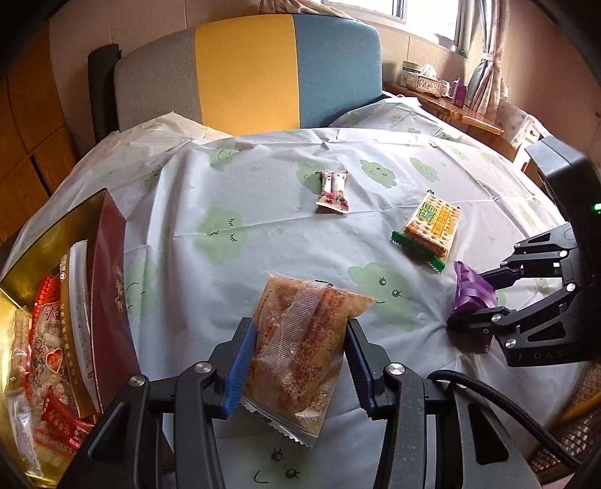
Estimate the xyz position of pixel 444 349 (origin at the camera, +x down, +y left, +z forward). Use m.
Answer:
(0.064, -0.108, 0.138)

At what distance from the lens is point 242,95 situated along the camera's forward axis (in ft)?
2.208

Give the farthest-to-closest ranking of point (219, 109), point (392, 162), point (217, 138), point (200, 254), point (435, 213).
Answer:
point (219, 109)
point (217, 138)
point (392, 162)
point (435, 213)
point (200, 254)

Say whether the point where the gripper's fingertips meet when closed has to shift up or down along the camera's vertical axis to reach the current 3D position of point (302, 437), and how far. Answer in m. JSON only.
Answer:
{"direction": "down", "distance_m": 0.045}

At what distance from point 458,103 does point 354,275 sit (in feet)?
4.215

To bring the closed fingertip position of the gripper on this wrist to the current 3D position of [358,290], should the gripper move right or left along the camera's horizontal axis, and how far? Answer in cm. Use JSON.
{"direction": "right", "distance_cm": 4.6}

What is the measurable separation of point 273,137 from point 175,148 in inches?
7.12

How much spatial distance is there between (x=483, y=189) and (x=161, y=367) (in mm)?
493

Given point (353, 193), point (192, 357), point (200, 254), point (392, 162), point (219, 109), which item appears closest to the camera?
point (192, 357)

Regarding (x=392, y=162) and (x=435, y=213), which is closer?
(x=435, y=213)

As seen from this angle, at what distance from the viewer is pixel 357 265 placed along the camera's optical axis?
0.185 m

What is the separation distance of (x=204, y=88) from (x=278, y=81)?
0.278 metres

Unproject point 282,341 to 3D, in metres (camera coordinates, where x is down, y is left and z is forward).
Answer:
(0.038, 0.008, 0.106)

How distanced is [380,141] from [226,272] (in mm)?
351

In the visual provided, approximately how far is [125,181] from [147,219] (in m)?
0.164

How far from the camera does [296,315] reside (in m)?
0.112

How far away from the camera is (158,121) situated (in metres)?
0.533

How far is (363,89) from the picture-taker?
2.376ft

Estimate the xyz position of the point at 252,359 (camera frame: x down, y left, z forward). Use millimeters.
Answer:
(47, 22, 104)

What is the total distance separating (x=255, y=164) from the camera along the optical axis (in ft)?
0.917

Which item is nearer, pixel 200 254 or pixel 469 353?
pixel 469 353

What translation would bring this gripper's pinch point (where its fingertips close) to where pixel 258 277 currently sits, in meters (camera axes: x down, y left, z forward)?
(-0.024, 0.030, 0.043)

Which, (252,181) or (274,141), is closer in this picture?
(252,181)

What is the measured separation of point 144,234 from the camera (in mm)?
195

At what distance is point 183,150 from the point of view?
28.1cm

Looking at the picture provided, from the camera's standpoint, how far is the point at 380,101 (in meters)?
0.701

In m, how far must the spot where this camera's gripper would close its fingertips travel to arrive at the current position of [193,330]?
0.075
